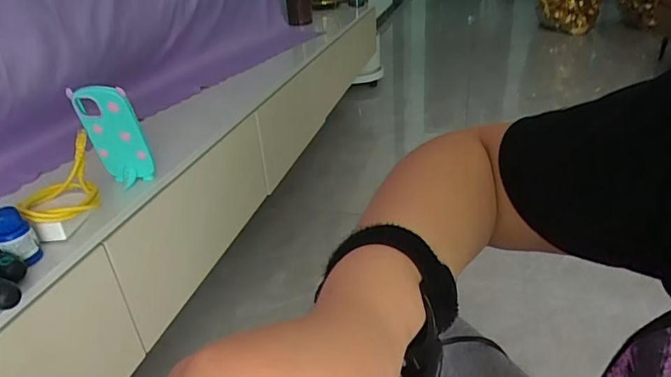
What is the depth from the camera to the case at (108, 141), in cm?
69.6
